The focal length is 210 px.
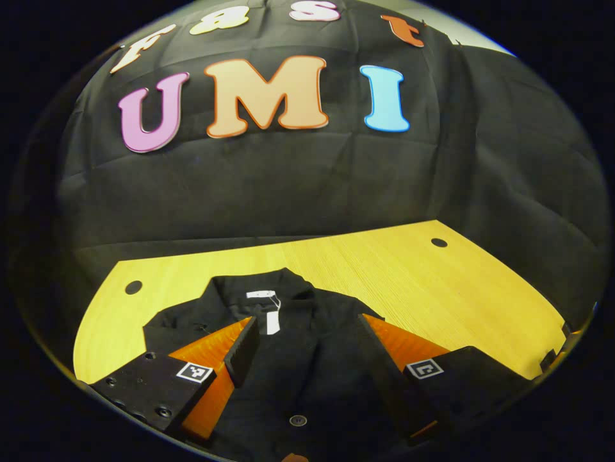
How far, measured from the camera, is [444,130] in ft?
1.599

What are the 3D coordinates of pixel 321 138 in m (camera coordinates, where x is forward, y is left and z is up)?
(0.517, -0.039, 0.296)

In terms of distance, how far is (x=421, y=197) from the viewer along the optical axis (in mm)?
612

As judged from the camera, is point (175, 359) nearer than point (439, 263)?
Yes

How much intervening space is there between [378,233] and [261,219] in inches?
14.11

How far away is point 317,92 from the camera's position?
438mm

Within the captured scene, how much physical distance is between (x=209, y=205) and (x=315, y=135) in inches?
15.34

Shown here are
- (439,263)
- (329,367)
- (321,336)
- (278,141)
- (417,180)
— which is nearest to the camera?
(329,367)

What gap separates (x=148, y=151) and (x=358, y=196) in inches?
27.51

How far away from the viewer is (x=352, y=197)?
0.612m

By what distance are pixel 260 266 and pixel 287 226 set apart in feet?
0.764

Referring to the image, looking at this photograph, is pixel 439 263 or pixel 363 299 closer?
pixel 363 299

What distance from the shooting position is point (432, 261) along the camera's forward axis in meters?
0.435

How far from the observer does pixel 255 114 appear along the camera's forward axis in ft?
1.500

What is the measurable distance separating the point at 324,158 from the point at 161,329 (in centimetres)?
60.0

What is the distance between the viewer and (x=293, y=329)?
0.267 metres

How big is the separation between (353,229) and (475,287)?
17.16 inches

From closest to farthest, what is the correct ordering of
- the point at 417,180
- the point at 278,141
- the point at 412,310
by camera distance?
the point at 412,310, the point at 278,141, the point at 417,180

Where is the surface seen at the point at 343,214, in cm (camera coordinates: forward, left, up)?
(64.1, -11.4, 6.0)

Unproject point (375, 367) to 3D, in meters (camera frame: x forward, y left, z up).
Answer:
(0.085, -0.039, -0.087)

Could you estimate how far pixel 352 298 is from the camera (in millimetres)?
329

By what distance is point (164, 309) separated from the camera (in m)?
0.272

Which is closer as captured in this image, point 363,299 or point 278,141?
point 363,299
